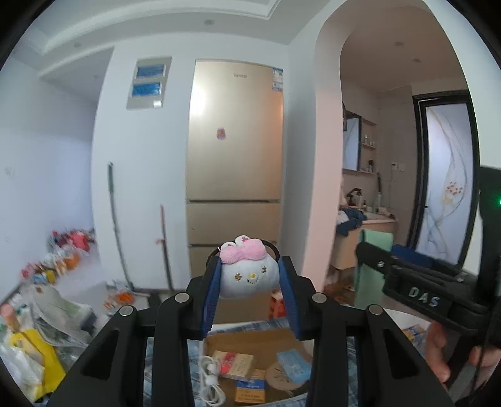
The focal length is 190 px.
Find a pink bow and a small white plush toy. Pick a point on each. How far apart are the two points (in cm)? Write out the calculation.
Pink bow: pixel (253, 249), depth ≈ 11.2 cm
Small white plush toy: pixel (249, 271), depth ≈ 10.6 cm
Gap across the image ≈ 1.2 cm
Depth gap = 11.2 − 10.6 = 0.6 cm
Total distance = √(gap across the image² + depth gap²) = √(1.2² + 0.6²) = 1.3 cm
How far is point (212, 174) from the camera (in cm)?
96.9
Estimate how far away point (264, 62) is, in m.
1.361
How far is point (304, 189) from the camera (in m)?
1.322
